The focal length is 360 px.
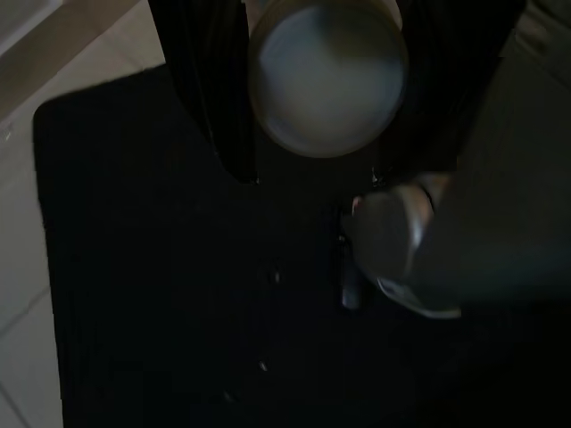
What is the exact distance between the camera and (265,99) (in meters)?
0.084

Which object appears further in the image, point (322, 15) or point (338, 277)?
point (338, 277)

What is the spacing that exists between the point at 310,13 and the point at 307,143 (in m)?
0.029

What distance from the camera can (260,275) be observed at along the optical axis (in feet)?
1.860

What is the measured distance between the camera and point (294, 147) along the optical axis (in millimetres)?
93

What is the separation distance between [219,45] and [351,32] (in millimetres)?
28

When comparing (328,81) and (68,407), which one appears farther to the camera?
(68,407)

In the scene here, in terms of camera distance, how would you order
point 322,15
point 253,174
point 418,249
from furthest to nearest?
point 418,249, point 253,174, point 322,15

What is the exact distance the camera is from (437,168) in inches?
3.34

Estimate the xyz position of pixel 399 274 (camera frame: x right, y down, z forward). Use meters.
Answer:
(0.086, 0.040, 0.267)

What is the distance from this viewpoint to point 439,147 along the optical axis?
0.081m

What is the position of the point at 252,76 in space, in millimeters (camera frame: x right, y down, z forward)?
(-8, -33, 81)

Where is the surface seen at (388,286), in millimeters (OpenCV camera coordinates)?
(85, 55, 293)

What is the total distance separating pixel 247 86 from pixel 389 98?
0.033m

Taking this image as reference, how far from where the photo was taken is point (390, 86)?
0.081 metres

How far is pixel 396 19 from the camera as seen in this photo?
0.078 m

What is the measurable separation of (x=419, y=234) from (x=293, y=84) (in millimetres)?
192

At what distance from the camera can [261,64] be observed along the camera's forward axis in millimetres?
80

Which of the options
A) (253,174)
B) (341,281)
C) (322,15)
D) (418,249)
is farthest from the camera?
(341,281)

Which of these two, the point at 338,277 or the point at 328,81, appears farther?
the point at 338,277

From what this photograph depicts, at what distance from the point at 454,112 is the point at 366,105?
0.065ft

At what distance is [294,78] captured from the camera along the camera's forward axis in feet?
0.265
